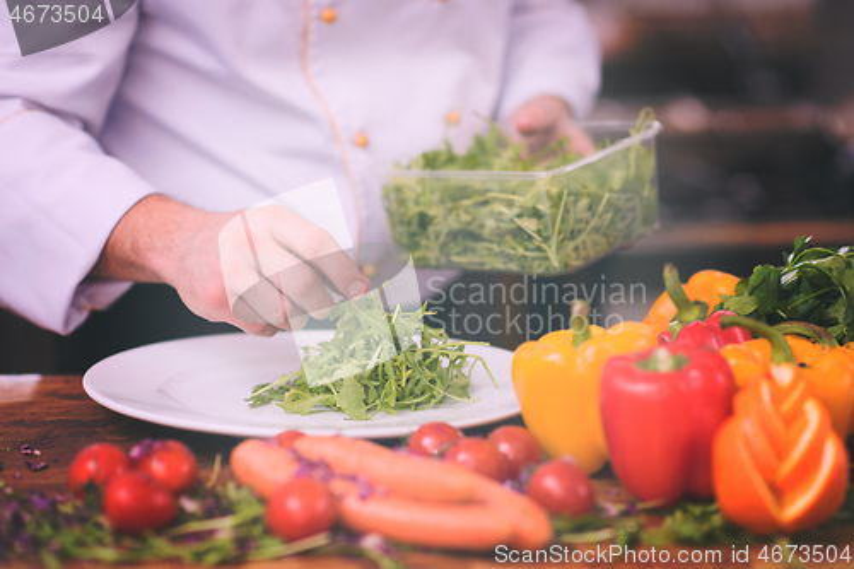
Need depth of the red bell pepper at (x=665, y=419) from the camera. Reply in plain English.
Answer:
About 0.556 m.
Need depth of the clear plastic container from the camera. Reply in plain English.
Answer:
About 0.846 m.
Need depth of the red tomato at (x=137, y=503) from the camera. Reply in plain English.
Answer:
About 0.517 m.
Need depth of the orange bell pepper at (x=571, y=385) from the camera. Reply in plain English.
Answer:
About 0.619 m.
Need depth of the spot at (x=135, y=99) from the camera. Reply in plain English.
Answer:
About 0.913 m.
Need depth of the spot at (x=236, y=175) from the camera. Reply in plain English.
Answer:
About 0.944 m.
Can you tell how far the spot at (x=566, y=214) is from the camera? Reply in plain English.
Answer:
0.853 m or so.
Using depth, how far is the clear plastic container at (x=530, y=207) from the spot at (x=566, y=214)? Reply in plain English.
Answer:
About 0.031 m, straight-line.
